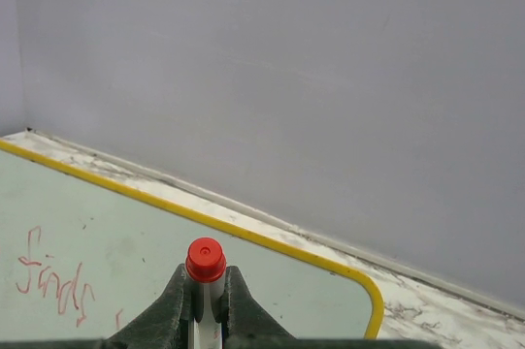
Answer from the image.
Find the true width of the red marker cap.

0.4 inches wide.

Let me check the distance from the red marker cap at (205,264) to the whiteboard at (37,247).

About 7.2 inches.

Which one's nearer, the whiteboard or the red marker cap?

The nearer one is the red marker cap.

